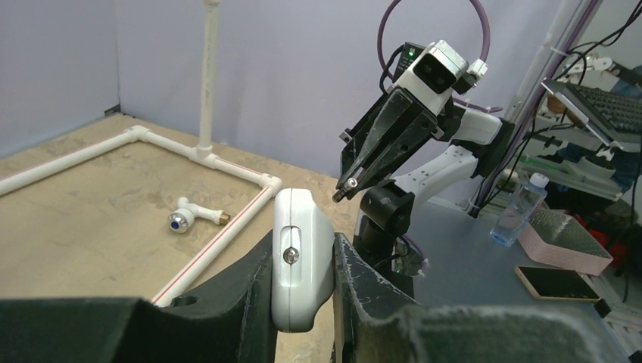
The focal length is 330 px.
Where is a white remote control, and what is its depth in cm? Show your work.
Position in the image: (303, 232)
Edge pixels: (301, 331), (304, 189)
Apparent span = sqrt((304 - 301)**2 + (331 - 189)**2) = 142 px
True span ~ 4.6 cm
Distance = focal length * true span / apparent span = 330 * 4.6 / 142 = 10.7 cm
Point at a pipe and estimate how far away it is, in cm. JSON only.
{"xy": [192, 270], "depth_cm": 47.6}
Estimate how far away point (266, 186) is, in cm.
70.4
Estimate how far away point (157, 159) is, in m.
0.739
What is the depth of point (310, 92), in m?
0.823
